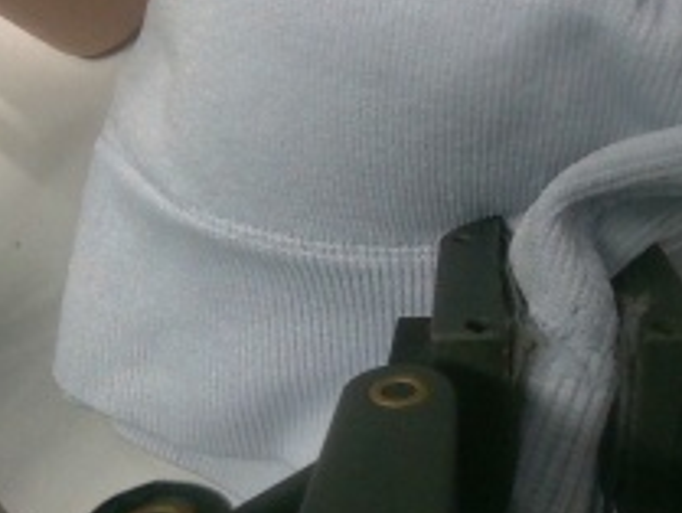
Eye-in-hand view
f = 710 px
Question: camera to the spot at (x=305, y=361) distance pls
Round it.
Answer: 11 cm

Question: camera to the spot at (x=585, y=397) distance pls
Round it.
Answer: 8 cm

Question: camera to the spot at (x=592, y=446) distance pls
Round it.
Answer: 8 cm

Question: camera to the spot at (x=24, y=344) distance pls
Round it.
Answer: 28 cm

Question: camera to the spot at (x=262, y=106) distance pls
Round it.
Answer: 10 cm

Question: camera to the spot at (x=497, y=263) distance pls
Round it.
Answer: 9 cm

